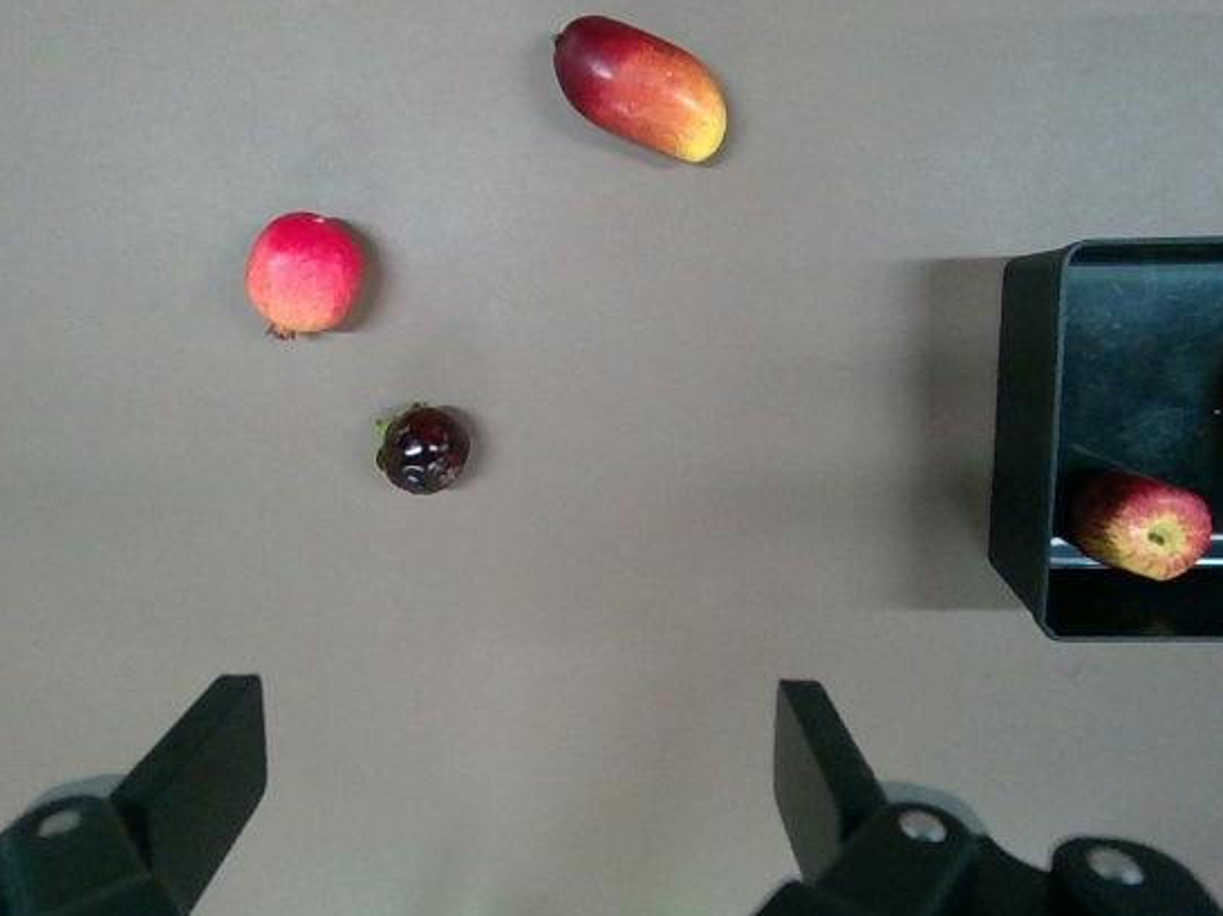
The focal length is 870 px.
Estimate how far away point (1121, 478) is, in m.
0.575
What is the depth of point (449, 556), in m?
0.647
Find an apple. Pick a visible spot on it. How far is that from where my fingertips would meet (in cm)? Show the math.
Where the fingertips would meet: pixel (519, 725), depth: about 16.4 cm
Apple: pixel (1145, 525), depth: about 53.6 cm
Forward = object depth - fingertip depth = 53.6 - 16.4 = 37.2 cm
Right of the fingertips: about 36.7 cm
Down from the fingertips: about 1.8 cm
Distance = sqrt(forward^2 + right^2 + down^2) = sqrt(37.2^2 + 36.7^2 + 1.8^2) = 52.3 cm
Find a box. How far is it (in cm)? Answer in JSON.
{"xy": [1018, 435], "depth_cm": 56.3}
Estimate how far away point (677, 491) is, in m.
0.628
